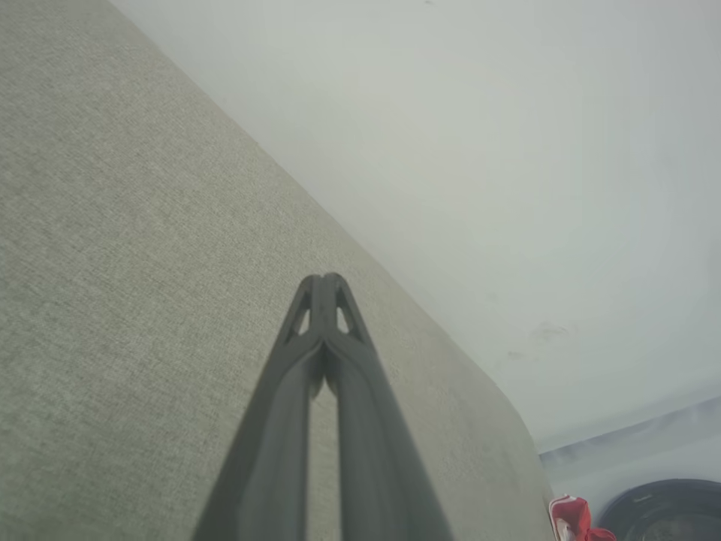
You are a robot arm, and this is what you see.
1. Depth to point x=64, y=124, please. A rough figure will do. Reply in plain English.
Somewhere near 20cm.
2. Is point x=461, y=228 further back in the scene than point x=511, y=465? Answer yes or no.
Yes
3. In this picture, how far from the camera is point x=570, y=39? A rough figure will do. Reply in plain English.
I'd say 51cm.
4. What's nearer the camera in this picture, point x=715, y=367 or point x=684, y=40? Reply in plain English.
The nearer one is point x=684, y=40.
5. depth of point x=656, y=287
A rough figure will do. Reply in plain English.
About 77cm.
